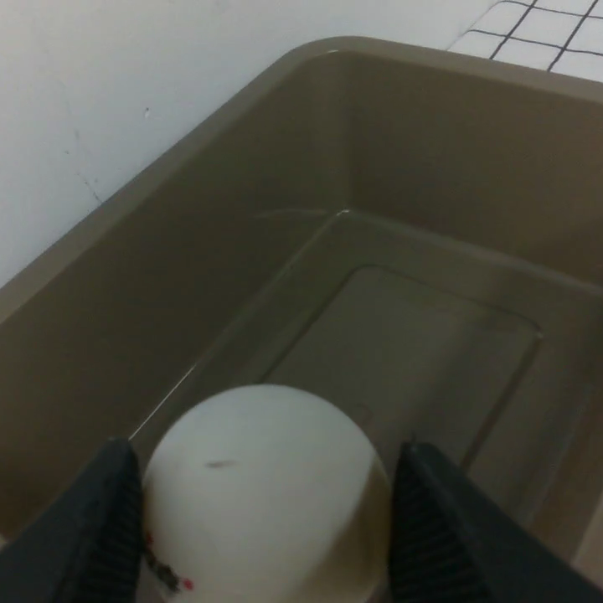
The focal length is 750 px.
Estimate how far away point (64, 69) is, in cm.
28.1
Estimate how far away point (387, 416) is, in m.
0.341
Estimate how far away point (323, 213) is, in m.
0.432
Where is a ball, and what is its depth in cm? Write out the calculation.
Position in the image: (265, 476)
Opposite edges: (143, 494), (389, 494)
Size in pixels = 389 - 143 = 246 px
True size ~ 3.6 cm
Distance from the camera = focal length * true size / size in pixels = 750 * 3.6 / 246 = 11.0 cm
